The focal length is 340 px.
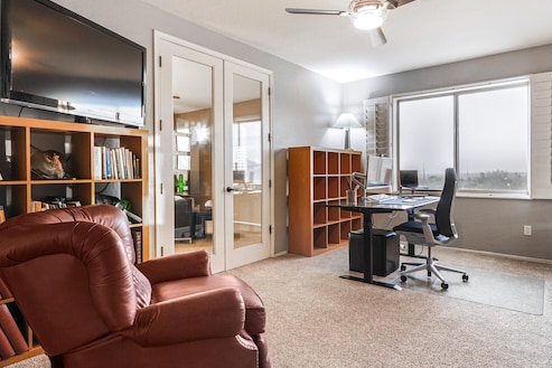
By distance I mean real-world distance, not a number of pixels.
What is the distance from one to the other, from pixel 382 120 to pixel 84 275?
4.77m

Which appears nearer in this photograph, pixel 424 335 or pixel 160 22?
pixel 424 335

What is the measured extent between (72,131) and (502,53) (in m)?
4.79

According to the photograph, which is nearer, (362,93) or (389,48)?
(389,48)

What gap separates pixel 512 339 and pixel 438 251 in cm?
249

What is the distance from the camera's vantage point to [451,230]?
10.1ft

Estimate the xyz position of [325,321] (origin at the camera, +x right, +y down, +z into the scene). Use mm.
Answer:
(366, 998, 2445)

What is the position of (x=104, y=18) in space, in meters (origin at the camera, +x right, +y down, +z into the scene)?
(-1.39, -1.36, 2.86)

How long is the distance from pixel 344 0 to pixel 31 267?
295 cm

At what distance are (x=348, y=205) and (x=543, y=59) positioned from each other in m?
3.01

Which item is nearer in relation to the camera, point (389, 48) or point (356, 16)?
point (356, 16)

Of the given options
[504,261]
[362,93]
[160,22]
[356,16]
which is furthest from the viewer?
[362,93]

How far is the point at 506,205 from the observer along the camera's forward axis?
4.08 metres

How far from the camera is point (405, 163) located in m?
5.07

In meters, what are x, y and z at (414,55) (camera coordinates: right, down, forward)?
(1.83, -1.69, 4.24)

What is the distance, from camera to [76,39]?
2445mm

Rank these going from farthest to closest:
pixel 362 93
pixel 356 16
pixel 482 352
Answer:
pixel 362 93 > pixel 356 16 > pixel 482 352

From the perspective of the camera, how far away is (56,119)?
8.55 feet

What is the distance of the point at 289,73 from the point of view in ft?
15.3

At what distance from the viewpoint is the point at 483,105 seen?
435cm

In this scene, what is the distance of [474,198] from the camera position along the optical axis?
4356mm

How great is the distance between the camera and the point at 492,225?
4.18 metres

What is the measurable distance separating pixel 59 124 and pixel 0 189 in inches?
22.3
